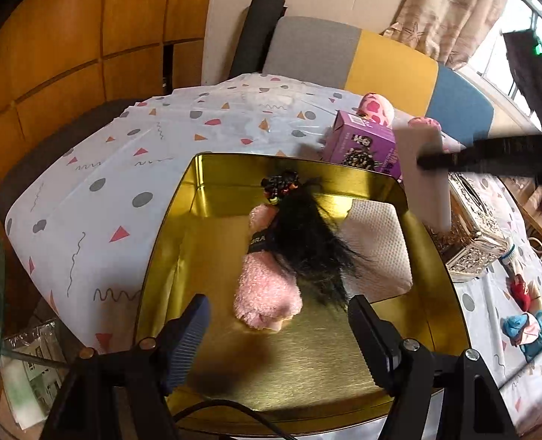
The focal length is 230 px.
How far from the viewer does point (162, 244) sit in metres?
0.181

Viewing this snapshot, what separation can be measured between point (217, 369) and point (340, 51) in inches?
43.27

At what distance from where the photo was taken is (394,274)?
22.7 centimetres

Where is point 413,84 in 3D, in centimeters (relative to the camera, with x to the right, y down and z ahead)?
(60.3, -60.2, 72.7)

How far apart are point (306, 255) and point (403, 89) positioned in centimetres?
99.4

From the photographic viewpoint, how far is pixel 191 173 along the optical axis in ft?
0.838

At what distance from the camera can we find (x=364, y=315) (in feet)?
0.281

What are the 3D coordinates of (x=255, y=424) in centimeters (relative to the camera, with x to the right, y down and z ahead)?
(-1.3, 15.3, 12.2)

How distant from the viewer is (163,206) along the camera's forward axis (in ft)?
0.881

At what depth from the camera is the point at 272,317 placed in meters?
0.165

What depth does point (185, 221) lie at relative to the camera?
245 millimetres

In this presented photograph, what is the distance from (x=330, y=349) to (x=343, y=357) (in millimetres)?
15

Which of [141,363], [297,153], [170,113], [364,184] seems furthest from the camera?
[170,113]

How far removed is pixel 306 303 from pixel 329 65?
0.986 metres

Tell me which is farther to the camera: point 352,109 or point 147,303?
point 352,109

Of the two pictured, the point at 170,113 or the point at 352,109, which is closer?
the point at 170,113

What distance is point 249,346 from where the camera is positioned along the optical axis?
171 mm

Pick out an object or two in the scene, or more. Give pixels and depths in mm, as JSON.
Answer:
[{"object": "white folded cloth", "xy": [381, 250], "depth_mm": 248}, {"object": "silver patterned box", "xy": [475, 232], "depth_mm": 179}, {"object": "pink spotted plush", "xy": [376, 109], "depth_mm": 352}, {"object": "gold tin box", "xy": [168, 236], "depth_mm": 196}, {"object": "purple carton", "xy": [363, 146], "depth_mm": 286}, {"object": "pink fluffy towel", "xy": [267, 292], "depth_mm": 163}]
